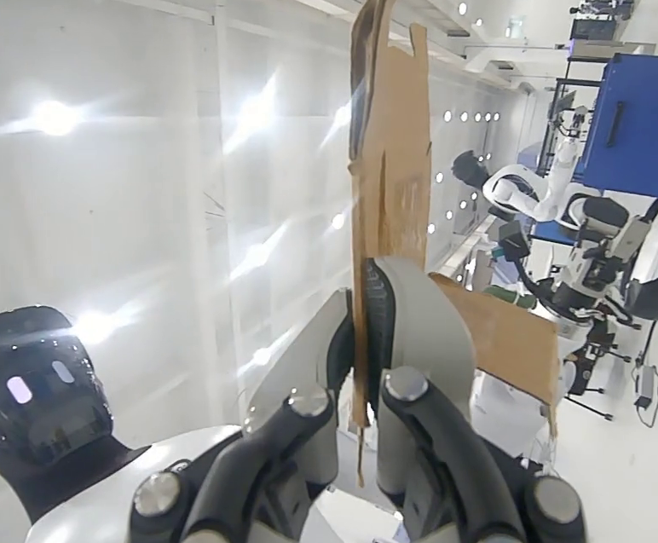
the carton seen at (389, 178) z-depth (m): 0.13
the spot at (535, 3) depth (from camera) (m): 6.76
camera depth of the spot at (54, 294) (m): 4.02
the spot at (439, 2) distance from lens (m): 6.70
